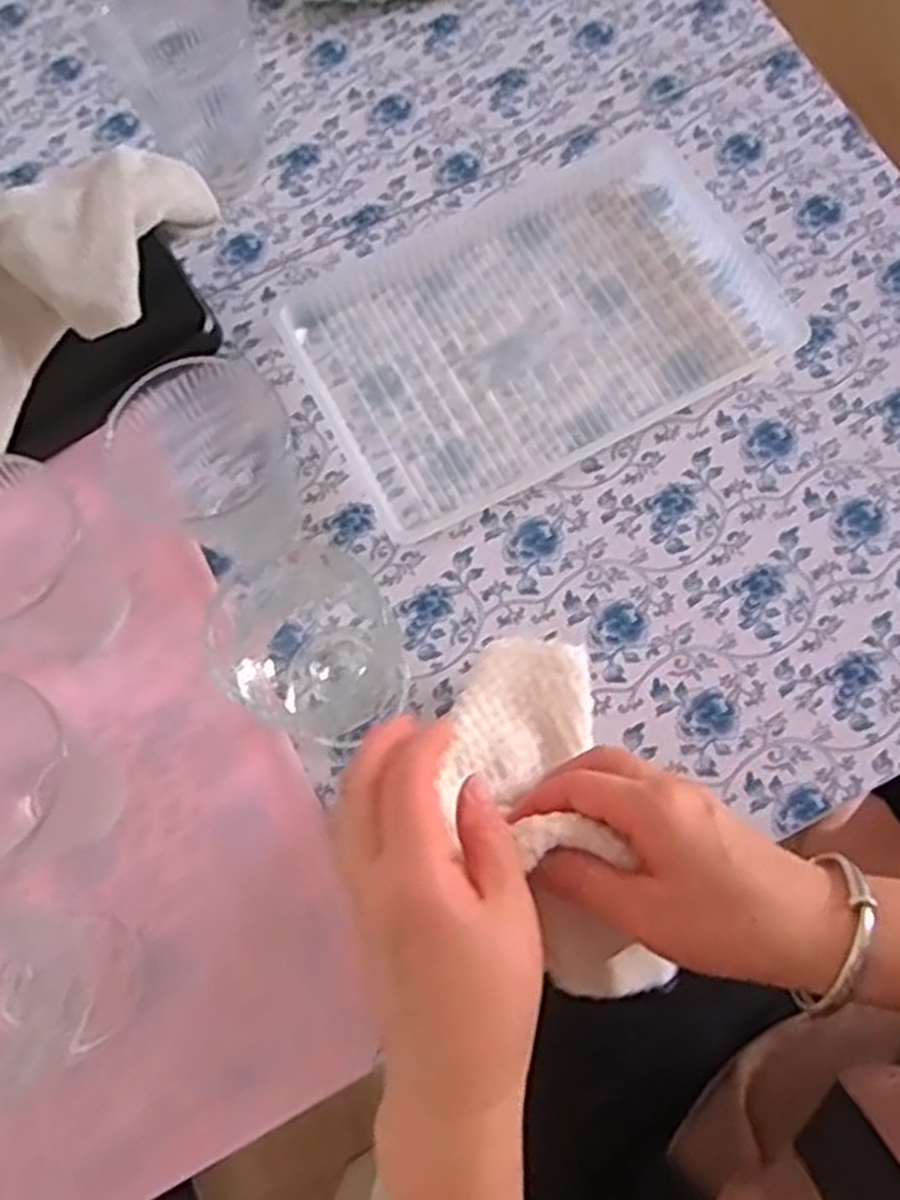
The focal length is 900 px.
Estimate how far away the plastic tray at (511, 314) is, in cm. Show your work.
Opposite edges: (333, 434), (738, 231)
Physical size ≈ 24.3 cm
Size in the image = √((738 - 333)² + (434 - 231)²) = 453 px
Depth = focal length × physical size / size in the image = 900 × 24.3 / 453 = 48.3 cm
